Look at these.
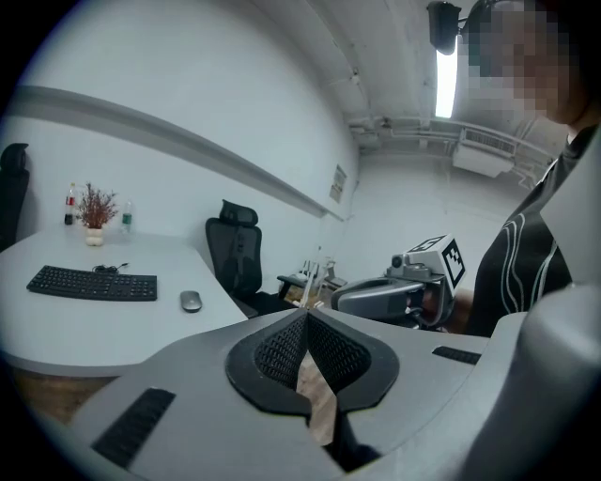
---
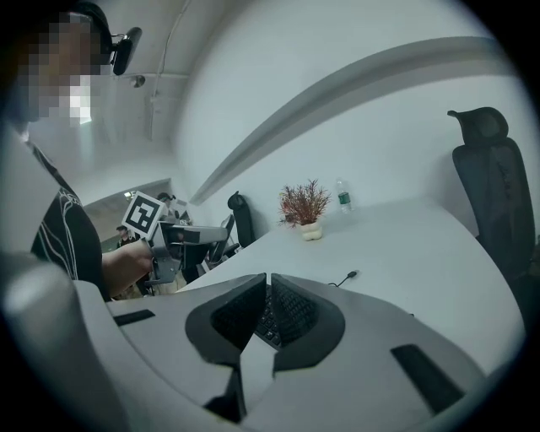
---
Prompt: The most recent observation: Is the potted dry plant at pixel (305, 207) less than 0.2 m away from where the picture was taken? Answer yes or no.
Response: no

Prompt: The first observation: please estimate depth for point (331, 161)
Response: Roughly 1.90 m.

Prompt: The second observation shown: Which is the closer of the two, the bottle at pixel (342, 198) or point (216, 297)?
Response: Point (216, 297) sits closer.

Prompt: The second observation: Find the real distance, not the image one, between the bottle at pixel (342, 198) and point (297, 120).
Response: Estimated: 0.59 m.

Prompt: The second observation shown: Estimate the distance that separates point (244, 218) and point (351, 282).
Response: approx 1.11 m

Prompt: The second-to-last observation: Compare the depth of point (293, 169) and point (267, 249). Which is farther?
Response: Point (267, 249), I'd say.

